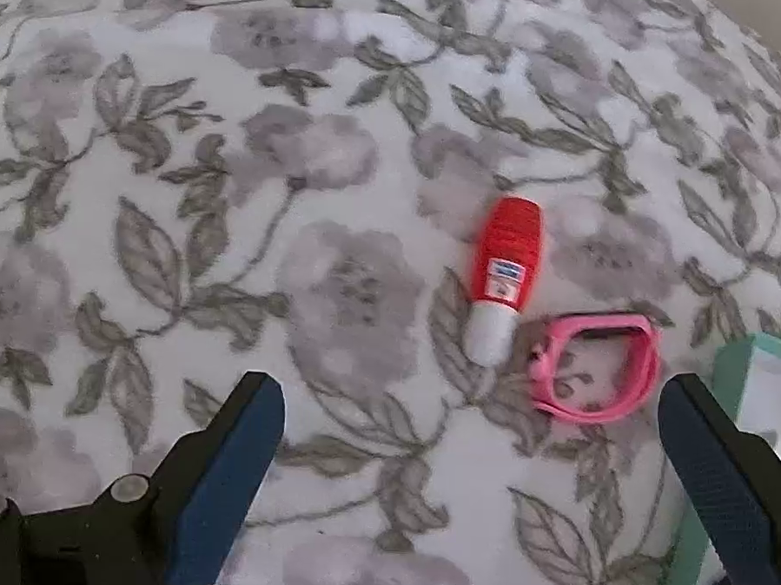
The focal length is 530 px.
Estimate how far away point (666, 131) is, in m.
0.296
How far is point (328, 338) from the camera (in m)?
0.208
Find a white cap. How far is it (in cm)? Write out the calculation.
Location: (492, 323)
Edge pixels: (482, 365), (496, 302)
Apparent size = sqrt((496 - 482)**2 + (365 - 302)**2) = 65 px
True size ~ 2.7 cm
Depth = focal length * true size / apparent size = 530 * 2.7 / 65 = 22.0 cm
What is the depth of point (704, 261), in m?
0.273
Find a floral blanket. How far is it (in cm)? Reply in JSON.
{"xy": [177, 95], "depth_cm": 22.8}
